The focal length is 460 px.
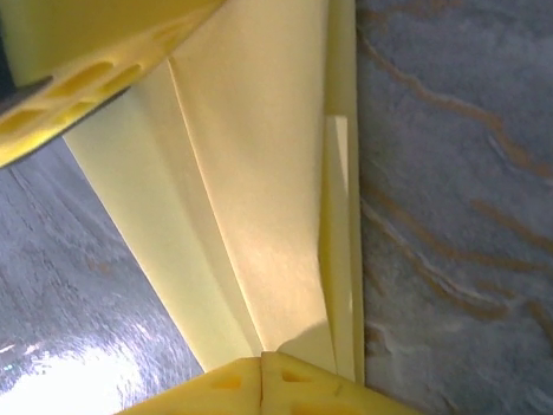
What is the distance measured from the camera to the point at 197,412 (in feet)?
0.233

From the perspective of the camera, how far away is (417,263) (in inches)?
2.77

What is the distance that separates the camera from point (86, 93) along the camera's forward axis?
7.8cm

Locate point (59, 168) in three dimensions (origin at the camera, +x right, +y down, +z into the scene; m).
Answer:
(-0.066, -0.012, 0.138)

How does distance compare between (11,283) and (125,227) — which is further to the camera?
(11,283)

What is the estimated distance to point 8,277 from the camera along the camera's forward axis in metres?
0.188

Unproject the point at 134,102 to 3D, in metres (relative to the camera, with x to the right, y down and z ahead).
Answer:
(-0.032, -0.024, 0.104)

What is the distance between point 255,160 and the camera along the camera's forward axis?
0.083 meters

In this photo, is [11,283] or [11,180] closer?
[11,180]

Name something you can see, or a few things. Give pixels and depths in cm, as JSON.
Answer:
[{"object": "yellow paper", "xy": [255, 156], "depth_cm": 8.3}]

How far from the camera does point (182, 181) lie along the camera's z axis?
99 millimetres

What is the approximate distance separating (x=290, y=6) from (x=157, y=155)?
0.047 metres

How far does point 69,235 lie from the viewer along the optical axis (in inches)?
5.64

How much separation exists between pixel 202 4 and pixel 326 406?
6.5 cm

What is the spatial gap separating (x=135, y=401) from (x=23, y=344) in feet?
0.288

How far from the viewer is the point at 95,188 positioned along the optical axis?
0.125 meters

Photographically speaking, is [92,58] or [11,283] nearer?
[92,58]

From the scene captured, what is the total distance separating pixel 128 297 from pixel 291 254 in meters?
0.065
